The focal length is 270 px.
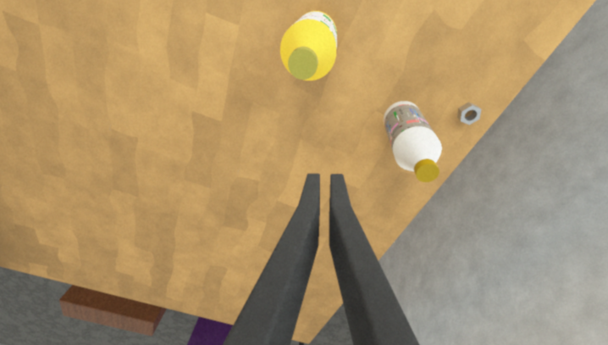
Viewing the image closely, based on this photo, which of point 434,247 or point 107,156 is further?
point 434,247

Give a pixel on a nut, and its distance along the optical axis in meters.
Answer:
(472, 116), 0.472 meters

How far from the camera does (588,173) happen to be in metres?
0.611

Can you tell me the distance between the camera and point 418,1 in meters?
0.392

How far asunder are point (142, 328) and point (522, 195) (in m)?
2.021

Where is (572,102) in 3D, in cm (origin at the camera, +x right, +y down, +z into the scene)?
(73.7, -19.3, 70.4)

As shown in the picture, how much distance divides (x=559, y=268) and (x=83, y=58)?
42.56 inches

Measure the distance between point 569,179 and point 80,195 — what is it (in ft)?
3.981

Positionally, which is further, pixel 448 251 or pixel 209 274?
pixel 448 251

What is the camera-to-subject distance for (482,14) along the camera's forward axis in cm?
39.1

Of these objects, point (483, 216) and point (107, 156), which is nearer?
point (107, 156)

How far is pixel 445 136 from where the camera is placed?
0.510m

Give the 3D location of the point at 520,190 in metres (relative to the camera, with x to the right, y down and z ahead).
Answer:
(0.641, 0.052, 0.773)

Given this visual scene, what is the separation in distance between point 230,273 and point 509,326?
30.09 inches

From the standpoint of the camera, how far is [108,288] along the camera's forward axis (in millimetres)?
942

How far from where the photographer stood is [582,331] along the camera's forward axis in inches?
21.09

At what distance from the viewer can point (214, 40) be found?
458mm

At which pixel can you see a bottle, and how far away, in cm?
(312, 40), 28.9 cm

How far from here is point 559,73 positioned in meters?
0.768
